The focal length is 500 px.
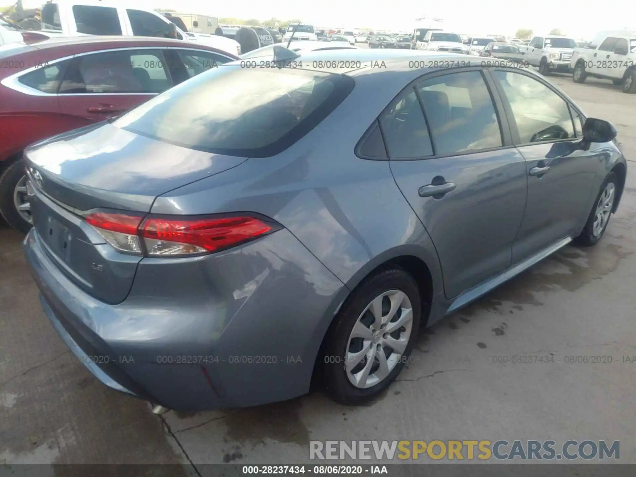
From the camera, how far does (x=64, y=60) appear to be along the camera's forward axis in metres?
4.18

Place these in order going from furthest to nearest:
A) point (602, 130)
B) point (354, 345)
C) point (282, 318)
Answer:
point (602, 130) > point (354, 345) > point (282, 318)

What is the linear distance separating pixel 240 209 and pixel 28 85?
10.4 feet

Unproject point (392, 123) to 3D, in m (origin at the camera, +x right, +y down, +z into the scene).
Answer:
(0.35, -0.54, 2.35)

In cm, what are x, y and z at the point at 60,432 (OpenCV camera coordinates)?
(-118, 89, 229)

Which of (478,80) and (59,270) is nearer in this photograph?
(59,270)

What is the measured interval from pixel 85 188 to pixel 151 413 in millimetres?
1161

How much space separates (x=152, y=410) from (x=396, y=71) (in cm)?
202

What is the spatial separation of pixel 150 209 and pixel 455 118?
1.75m

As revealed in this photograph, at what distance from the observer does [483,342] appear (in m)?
3.06

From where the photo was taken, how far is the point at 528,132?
10.3 ft

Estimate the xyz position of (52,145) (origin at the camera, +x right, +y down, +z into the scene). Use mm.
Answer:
(-1249, -436, 2359)

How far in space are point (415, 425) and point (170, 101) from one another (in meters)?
2.09

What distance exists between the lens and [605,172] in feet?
12.9

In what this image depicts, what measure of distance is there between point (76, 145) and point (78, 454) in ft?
4.51

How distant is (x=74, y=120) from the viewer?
417 centimetres

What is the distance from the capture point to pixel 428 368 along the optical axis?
9.23 feet

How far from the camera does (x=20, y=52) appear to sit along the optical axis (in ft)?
13.4

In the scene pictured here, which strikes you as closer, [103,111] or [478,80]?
[478,80]

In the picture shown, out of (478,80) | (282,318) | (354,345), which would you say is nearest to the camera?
(282,318)

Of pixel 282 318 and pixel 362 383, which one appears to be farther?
pixel 362 383

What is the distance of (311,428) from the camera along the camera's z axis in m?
2.38

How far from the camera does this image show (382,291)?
2.30 metres
